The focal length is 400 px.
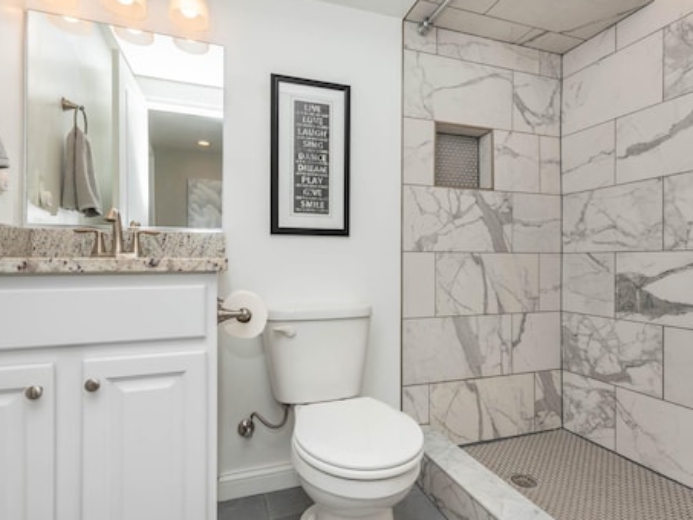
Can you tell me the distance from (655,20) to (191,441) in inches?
90.9

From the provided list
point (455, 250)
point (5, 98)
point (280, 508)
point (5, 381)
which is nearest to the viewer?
point (5, 381)

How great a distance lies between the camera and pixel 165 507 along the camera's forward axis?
101 cm

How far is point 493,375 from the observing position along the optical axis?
195cm

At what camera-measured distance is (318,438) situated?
1141 mm

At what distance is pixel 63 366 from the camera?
930 millimetres

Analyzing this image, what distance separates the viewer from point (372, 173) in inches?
70.1

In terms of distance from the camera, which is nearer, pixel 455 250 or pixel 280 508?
pixel 280 508

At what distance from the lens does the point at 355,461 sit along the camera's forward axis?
1.03m

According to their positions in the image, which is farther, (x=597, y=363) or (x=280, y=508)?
(x=597, y=363)

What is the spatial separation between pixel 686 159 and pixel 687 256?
0.37 m

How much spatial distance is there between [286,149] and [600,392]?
1792mm

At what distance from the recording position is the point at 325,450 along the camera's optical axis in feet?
3.53

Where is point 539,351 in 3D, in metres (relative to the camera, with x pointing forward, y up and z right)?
(2.03, -0.46, 0.97)

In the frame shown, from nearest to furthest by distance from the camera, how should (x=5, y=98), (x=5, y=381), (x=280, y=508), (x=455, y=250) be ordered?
(x=5, y=381)
(x=5, y=98)
(x=280, y=508)
(x=455, y=250)

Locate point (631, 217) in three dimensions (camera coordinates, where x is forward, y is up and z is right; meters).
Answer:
(1.74, 0.19, 1.24)

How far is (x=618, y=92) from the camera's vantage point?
1.80m

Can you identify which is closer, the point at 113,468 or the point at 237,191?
the point at 113,468

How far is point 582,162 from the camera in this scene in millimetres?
1966

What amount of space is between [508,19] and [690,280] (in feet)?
4.40

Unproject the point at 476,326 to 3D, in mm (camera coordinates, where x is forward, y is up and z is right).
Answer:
(1924, -315, 620)

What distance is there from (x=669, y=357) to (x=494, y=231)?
2.77 ft

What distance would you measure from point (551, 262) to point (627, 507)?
1063 millimetres
